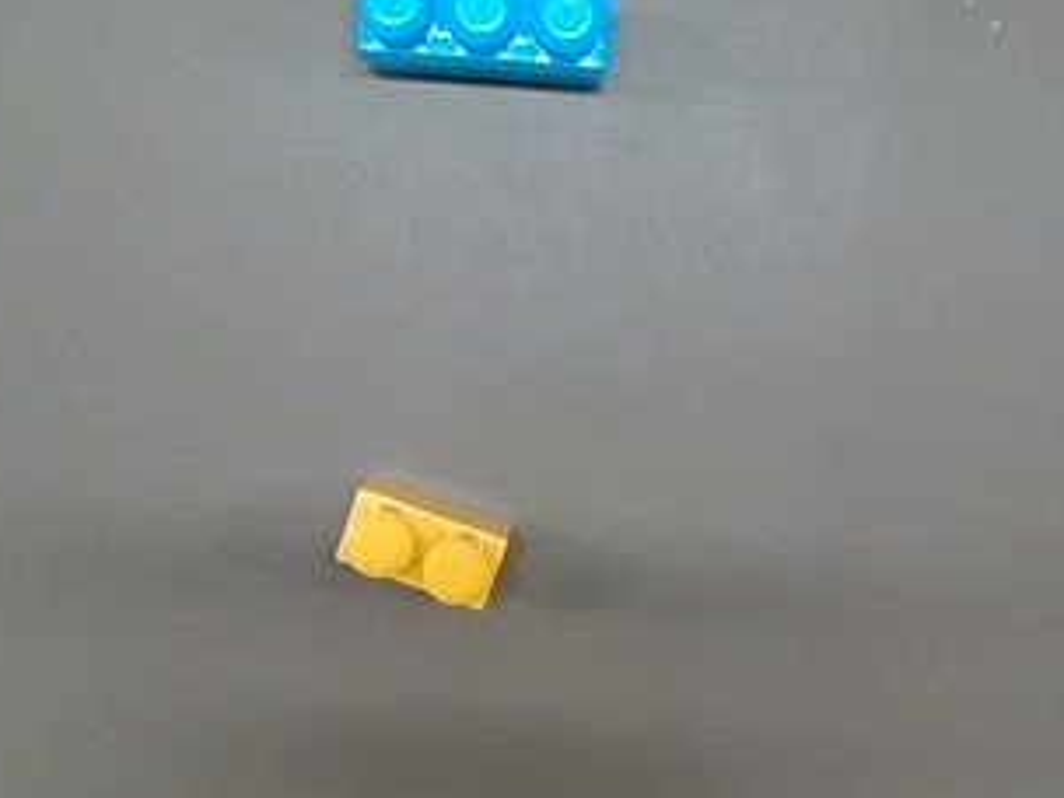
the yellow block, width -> 33 mm
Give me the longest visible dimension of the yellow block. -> 61 mm
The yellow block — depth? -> 528 mm
